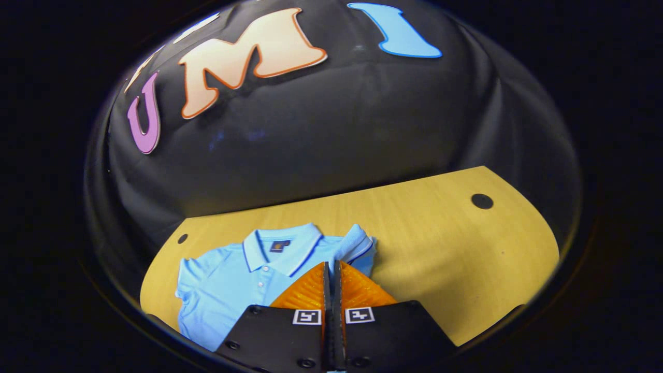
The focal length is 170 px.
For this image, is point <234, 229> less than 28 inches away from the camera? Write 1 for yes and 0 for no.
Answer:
1
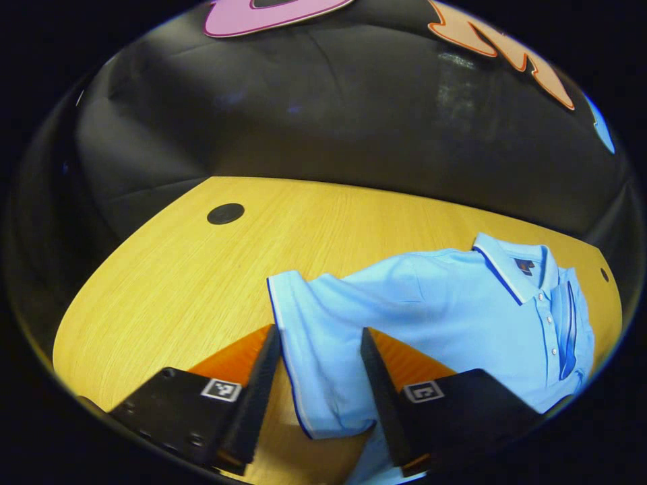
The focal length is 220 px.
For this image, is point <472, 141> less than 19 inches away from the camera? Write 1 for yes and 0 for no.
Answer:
1
